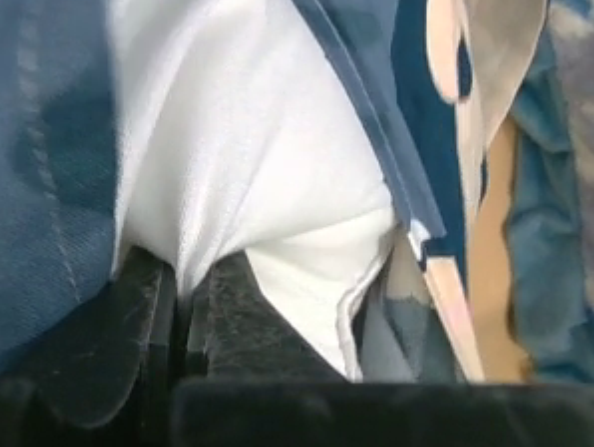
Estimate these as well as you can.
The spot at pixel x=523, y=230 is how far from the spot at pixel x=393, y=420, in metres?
0.40
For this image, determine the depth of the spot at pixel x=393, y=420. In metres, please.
0.03
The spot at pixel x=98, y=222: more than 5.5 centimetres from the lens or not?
yes
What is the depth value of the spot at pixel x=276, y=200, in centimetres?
13
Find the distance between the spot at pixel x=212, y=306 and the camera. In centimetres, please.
10
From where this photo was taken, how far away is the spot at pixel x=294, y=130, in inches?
5
